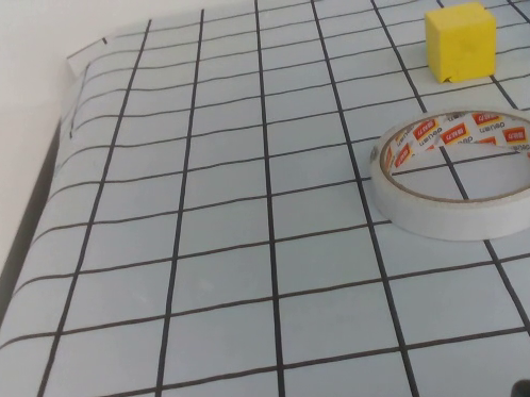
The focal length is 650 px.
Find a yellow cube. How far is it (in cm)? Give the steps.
Location: (461, 31)
Endpoints: (427, 42), (495, 42)
Apparent size = 495 − 427 = 68 px
Real size ≈ 4.3 cm
Depth = focal length × real size / apparent size = 650 × 4.3 / 68 = 41.1 cm
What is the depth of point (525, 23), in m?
0.479
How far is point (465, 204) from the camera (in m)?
0.296
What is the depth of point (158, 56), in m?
0.541
